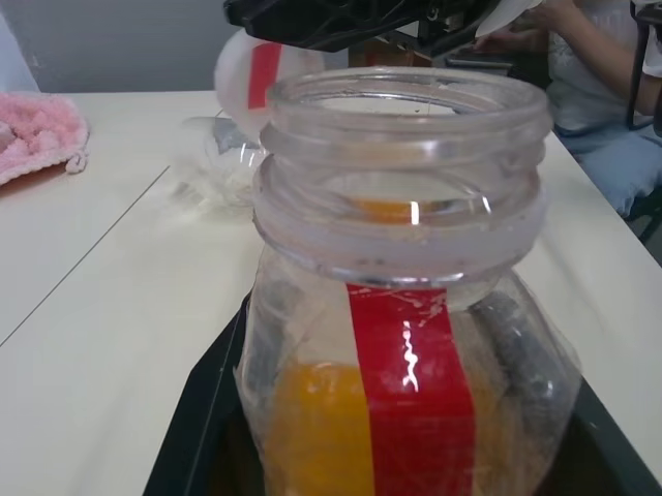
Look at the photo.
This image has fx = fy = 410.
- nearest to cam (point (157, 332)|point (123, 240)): point (157, 332)
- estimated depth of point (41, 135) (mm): 429
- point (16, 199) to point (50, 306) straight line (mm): 188
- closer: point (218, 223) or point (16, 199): point (218, 223)
